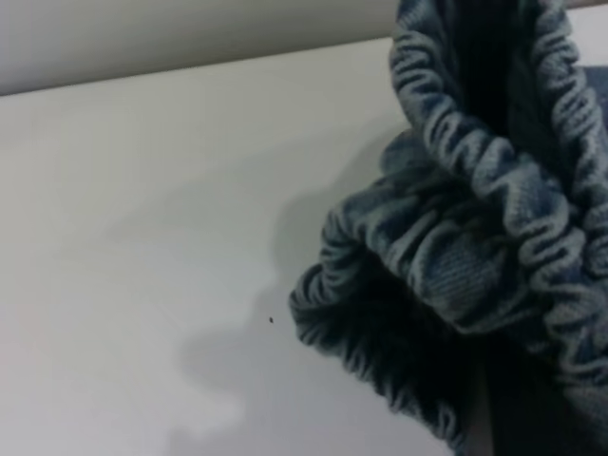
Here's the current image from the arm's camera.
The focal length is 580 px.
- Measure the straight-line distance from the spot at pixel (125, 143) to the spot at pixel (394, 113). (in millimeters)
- 178 millimeters.
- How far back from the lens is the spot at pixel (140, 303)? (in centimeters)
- 33.9 centimeters.
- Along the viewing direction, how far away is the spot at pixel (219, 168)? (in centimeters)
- 37.3 centimeters.
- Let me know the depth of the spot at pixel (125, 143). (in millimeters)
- 382 millimeters.
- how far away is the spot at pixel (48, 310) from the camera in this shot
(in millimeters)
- 339 millimeters.
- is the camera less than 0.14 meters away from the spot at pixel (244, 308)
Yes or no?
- No.
